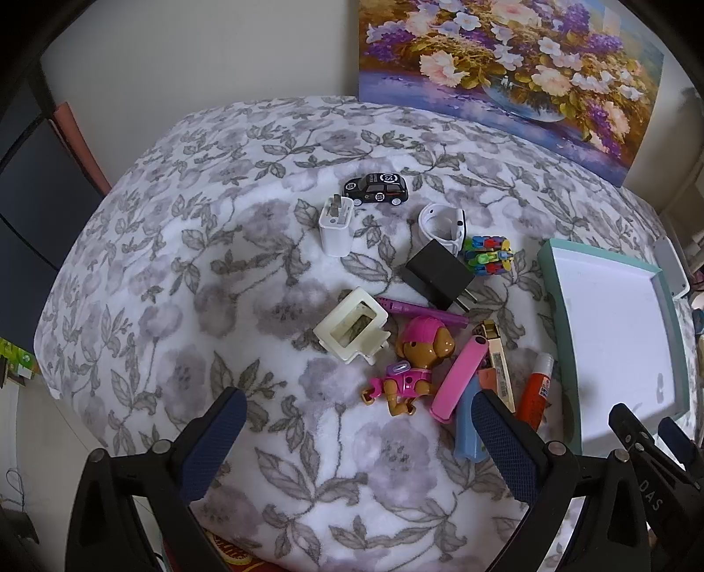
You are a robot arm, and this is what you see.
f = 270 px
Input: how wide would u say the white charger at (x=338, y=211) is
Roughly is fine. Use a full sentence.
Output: The white charger at (x=338, y=211) has a width of 3 centimetres.
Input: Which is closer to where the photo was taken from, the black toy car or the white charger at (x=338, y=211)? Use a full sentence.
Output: Weighing the black toy car against the white charger at (x=338, y=211) for camera distance, the nearer is the white charger.
